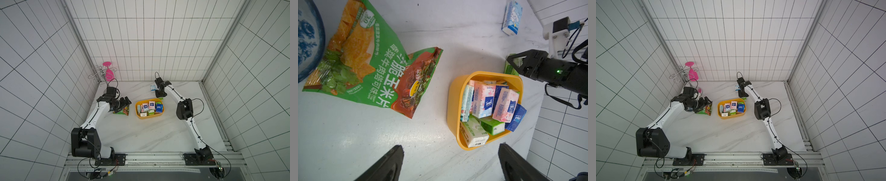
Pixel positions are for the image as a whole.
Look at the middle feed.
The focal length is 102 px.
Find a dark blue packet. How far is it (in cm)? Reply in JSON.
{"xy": [516, 118], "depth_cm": 27.7}
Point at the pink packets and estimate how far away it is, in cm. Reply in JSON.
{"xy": [484, 100], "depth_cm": 23.1}
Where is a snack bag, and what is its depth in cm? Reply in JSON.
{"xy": [373, 62], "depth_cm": 12.4}
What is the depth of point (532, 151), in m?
0.656
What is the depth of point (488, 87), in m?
0.230
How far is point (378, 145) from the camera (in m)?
0.188
